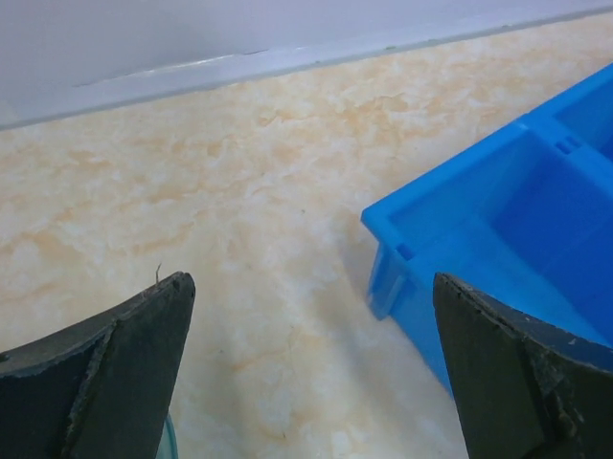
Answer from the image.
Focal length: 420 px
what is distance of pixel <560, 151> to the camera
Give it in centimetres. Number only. 27.4
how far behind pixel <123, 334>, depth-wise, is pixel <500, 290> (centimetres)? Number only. 24.6
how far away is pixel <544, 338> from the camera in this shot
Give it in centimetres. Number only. 8.5
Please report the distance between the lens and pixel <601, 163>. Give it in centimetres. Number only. 26.6
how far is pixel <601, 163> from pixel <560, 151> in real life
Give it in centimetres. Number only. 2.5
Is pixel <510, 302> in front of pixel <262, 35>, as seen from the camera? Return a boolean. true
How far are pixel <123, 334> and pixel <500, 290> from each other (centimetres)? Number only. 32.0
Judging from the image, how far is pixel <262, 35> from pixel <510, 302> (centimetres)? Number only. 38.4
